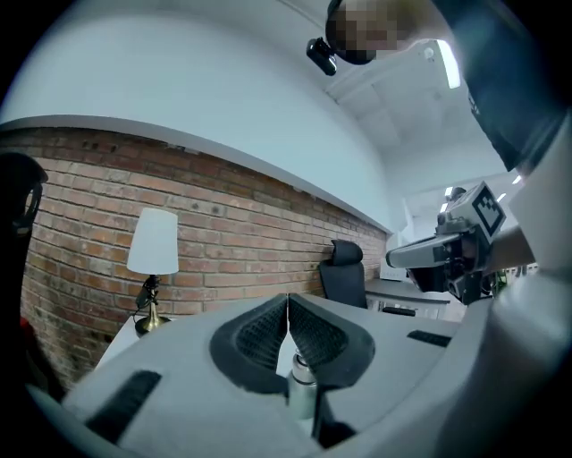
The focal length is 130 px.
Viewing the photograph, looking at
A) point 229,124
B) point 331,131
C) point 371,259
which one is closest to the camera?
point 229,124

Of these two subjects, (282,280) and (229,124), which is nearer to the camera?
(229,124)

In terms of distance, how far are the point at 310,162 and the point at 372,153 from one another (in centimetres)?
155.0

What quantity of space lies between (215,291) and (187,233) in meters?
0.259

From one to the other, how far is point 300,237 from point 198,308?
0.624m

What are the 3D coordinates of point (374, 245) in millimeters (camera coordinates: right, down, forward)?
(1127, 233, 1592)

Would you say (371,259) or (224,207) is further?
(371,259)

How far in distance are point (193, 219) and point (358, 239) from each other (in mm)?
1391

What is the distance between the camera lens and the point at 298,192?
824mm

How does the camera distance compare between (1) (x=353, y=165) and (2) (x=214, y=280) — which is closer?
(2) (x=214, y=280)

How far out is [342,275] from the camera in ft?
2.806

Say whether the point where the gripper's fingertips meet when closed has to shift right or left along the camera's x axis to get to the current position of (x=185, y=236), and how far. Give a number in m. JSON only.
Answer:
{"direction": "left", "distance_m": 0.399}

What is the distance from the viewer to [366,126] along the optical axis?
70.80 inches

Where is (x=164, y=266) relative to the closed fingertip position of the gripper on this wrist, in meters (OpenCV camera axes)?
(-0.339, 0.049, 0.169)

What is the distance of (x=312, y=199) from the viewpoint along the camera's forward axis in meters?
0.897

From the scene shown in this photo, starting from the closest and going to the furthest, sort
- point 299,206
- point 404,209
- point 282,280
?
1. point 282,280
2. point 299,206
3. point 404,209

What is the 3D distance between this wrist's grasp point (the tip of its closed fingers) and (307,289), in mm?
778

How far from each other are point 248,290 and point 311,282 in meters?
0.423

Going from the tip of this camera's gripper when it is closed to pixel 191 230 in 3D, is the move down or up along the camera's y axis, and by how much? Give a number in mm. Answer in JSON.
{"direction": "up", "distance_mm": 43}

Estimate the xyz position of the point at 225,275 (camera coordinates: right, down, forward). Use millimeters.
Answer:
(-261, 202, 519)

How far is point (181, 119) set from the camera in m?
0.332

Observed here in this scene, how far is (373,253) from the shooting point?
155.5 cm

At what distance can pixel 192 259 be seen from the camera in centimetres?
44.9

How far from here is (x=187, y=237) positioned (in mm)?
447

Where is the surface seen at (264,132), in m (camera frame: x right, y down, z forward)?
(-0.110, -0.439, 0.544)

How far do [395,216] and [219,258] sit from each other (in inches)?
103.29

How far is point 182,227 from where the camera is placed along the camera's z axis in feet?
1.444
